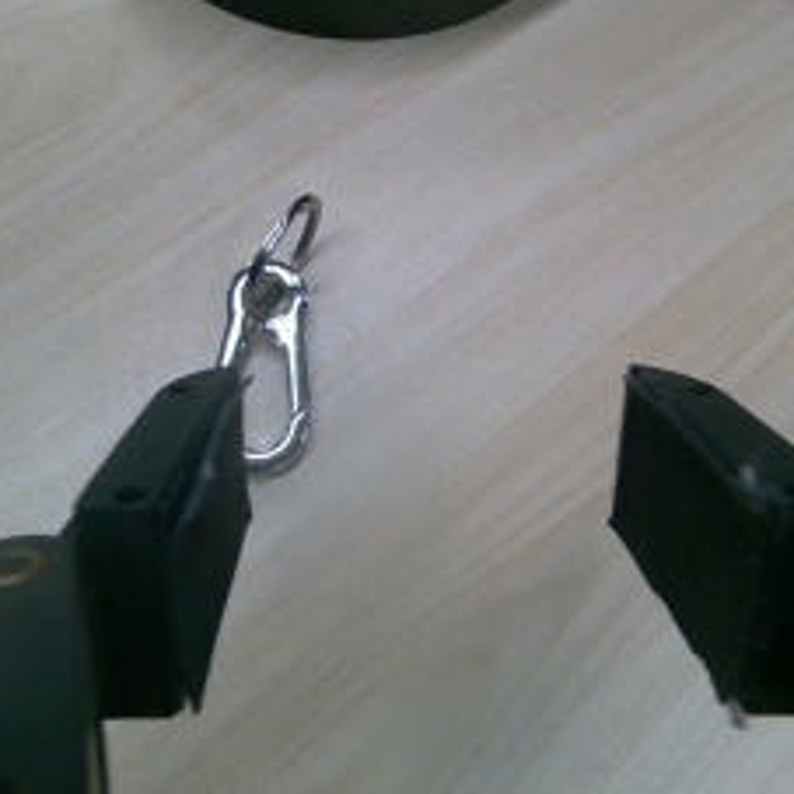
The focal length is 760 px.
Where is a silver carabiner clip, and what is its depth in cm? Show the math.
Pixel: (264, 295)
Opposite edges: (226, 331), (303, 335)
Span in pixels = √((303 − 226)² + (335 − 331)²) = 77 px
Real span ≈ 1.8 cm
Depth = focal length × real span ÷ span in pixels = 760 × 1.8 ÷ 77 = 17.8 cm
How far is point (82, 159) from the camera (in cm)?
18.4
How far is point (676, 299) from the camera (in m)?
0.192
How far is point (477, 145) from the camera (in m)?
0.198
